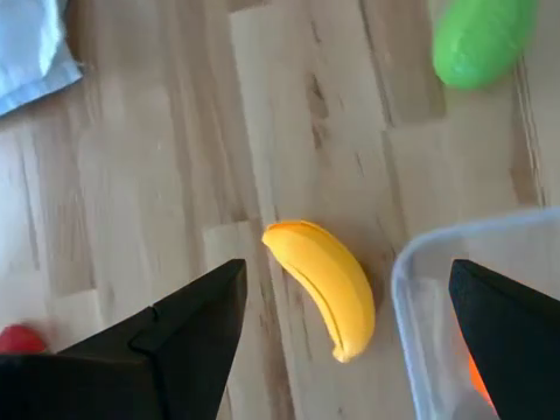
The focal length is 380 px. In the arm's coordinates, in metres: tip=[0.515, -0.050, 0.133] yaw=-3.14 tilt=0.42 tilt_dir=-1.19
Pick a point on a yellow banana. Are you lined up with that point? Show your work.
Yellow banana: at (313, 256)
Going straight down, the gripper lands at: (373, 251)
Error right in the image ~ -0.035 m
Error up in the image ~ -0.002 m
Image right, in the arm's axes = (cos(yaw), sin(yaw)) = (cos(-3.14), sin(-3.14)) = (-1.000, -0.002)
Image up, in the arm's axes = (-sin(yaw), cos(yaw)) = (0.002, -1.000)
Move = error right * image right + error up * image up = -0.035 * (-1.000, -0.002) + (-0.002) * (0.002, -1.000) = (0.035, 0.002) m
Goal = tip + move = (0.515, -0.050) + (0.035, 0.002) = (0.550, -0.048) m
Distance to move = sqrt(0.035**2 + 0.002**2) = 0.035 m
Lined up (within 0.02 m)? 0.035 >= 0.02, so no
